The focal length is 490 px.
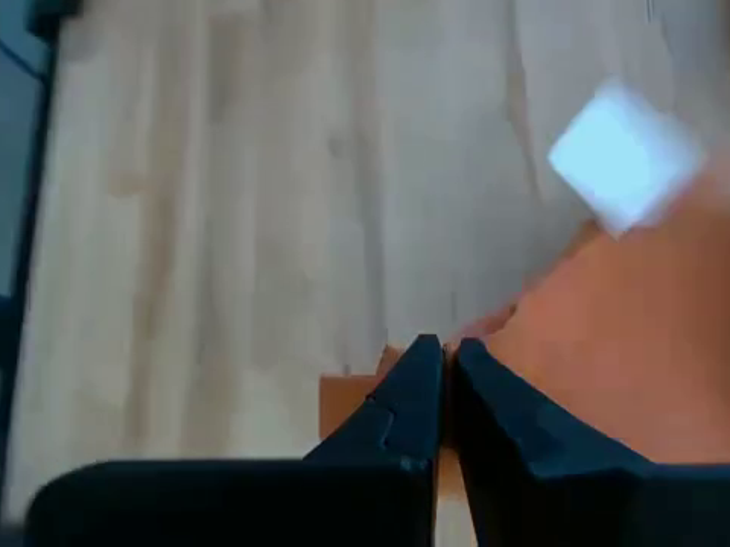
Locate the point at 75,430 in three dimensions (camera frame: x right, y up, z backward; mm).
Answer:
(-188, -103, -331)

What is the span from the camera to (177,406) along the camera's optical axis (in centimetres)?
30.8

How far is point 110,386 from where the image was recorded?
1.081 feet

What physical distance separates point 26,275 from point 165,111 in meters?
0.16

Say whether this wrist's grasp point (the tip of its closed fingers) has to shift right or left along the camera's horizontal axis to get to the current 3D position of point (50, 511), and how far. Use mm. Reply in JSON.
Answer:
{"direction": "left", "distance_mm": 41}

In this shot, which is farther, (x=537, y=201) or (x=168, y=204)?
(x=168, y=204)

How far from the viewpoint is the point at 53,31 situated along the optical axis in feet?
1.44

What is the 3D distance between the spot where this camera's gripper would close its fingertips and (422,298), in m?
0.16

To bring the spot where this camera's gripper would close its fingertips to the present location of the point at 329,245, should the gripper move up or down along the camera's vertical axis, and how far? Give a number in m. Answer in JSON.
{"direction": "up", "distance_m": 0.036}

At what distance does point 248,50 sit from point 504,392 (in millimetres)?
344

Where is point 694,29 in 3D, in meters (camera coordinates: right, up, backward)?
(0.174, 0.129, -0.247)

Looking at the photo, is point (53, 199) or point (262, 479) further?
point (53, 199)

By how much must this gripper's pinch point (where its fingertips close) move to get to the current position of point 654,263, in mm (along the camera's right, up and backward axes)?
(119, 24, -115)

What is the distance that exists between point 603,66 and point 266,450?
283 millimetres

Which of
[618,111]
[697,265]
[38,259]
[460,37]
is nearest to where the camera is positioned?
[697,265]

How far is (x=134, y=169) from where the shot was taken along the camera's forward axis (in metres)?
0.37

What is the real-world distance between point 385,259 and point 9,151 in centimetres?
34.6

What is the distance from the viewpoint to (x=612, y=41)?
261mm

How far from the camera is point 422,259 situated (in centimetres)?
27.2

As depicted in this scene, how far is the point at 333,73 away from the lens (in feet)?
1.06

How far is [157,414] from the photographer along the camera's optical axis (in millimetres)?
312

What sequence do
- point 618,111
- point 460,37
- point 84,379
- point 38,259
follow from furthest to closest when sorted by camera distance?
point 38,259, point 84,379, point 460,37, point 618,111

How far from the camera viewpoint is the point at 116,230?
1.176 ft

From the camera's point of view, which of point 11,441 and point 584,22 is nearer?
point 584,22

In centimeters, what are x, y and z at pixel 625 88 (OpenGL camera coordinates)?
(13.9, 9.9, -25.3)

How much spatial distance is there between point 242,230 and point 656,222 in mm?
237

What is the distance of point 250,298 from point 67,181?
0.641ft
